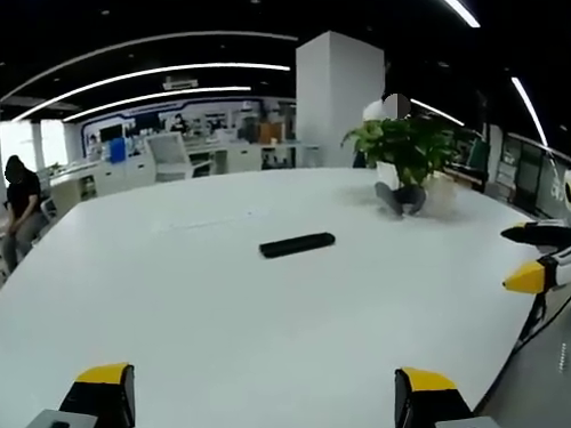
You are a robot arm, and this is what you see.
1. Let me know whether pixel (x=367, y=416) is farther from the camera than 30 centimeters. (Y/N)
N
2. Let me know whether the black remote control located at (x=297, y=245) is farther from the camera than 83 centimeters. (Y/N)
N
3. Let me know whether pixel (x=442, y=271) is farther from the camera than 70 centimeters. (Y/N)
N
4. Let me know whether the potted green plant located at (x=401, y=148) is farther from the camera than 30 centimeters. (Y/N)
Y
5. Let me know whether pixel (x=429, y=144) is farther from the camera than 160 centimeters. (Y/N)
N
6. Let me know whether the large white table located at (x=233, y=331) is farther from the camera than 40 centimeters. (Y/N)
N
